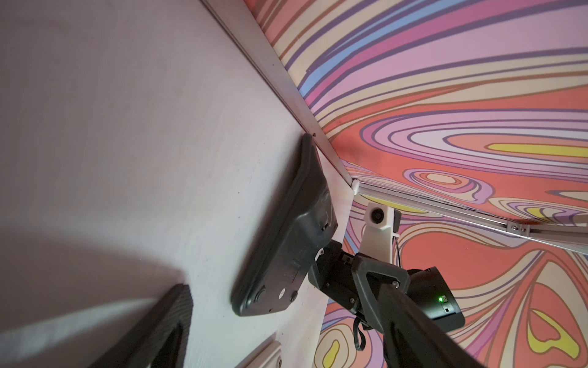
[request] What about the calculator @ (287, 243), within 3.3cm of the jaw tips?
A) Yes
B) No
[reply] B
[request] How far sideways, vertically and forward or back is the back rail @ (287, 83) from the tool tip?
A) left: 0.7cm; down: 7.9cm; forward: 12.2cm
B) left: 0.7cm; up: 7.9cm; forward: 12.2cm
[reply] B
